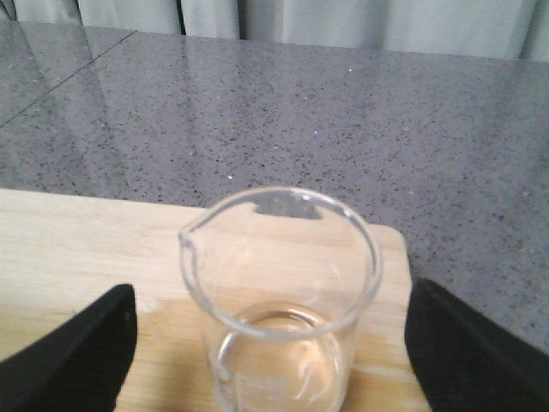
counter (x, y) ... column 343, row 102
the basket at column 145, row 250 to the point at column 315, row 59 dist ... not found
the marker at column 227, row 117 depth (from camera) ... not found
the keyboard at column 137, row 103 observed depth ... not in the image
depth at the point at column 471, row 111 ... 337 millimeters
